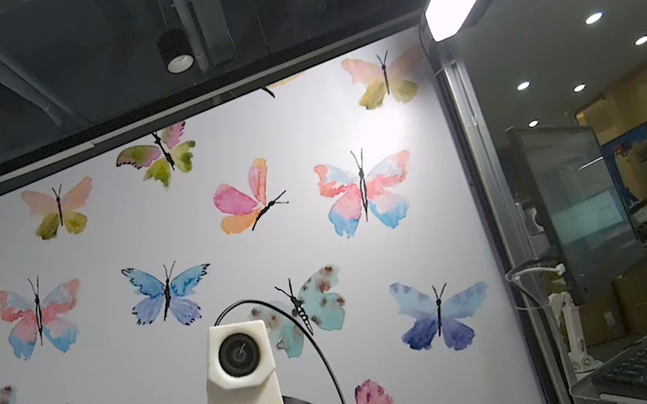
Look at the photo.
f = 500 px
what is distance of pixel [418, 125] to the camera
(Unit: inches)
32.5 inches

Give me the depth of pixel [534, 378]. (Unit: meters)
0.775 meters

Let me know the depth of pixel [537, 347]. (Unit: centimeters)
76.2 centimeters

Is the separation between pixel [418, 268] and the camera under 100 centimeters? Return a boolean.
True

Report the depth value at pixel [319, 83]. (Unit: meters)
0.827 meters

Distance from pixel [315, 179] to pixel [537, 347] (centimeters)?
40.3 centimeters

